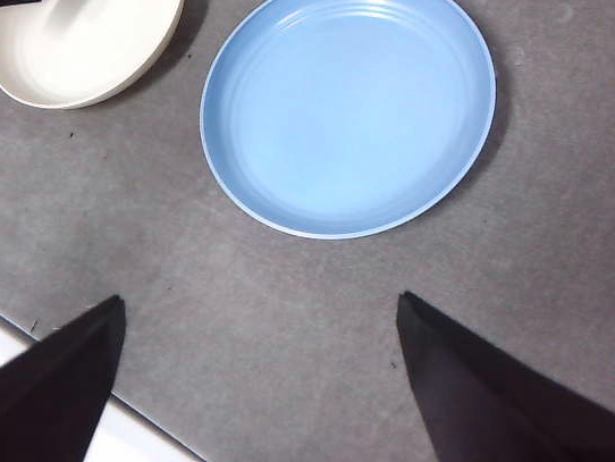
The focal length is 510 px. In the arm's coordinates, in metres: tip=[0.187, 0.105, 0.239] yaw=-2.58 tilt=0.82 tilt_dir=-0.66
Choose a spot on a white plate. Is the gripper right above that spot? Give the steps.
White plate: at (87, 13)
Where the gripper would land: (381, 364)
Gap right in the picture ≈ -0.239 m
Gap up in the picture ≈ 0.306 m
Picture right, in the arm's axes = (cos(yaw), sin(yaw)) = (cos(-2.58), sin(-2.58)) = (-0.846, -0.533)
Picture up, in the arm's axes = (-sin(yaw), cos(yaw)) = (0.533, -0.846)
Move = gap right * picture right + gap up * picture up = -0.239 * (-0.846, -0.533) + 0.306 * (0.533, -0.846) = (0.365, -0.131) m
New position = tip + move = (0.187, 0.105) + (0.365, -0.131) = (0.552, -0.026) m
Length of the move = sqrt(0.365^2 + (-0.131)^2) = 0.388 m
Lined up (within 0.02 m)? 0.388 >= 0.02, so no
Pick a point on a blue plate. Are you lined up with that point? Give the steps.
Blue plate: at (348, 100)
Where the gripper would land: (381, 364)
Gap right in the picture ≈ -0.007 m
Gap up in the picture ≈ 0.182 m
Picture right, in the arm's axes = (cos(yaw), sin(yaw)) = (cos(-2.58), sin(-2.58)) = (-0.846, -0.533)
Picture up, in the arm's axes = (-sin(yaw), cos(yaw)) = (0.533, -0.846)
Move = gap right * picture right + gap up * picture up = -0.007 * (-0.846, -0.533) + 0.182 * (0.533, -0.846) = (0.103, -0.150) m
New position = tip + move = (0.187, 0.105) + (0.103, -0.150) = (0.290, -0.045) m
Length of the move = sqrt(0.103^2 + (-0.150)^2) = 0.182 m
Lined up (within 0.02 m)? 0.182 >= 0.02, so no
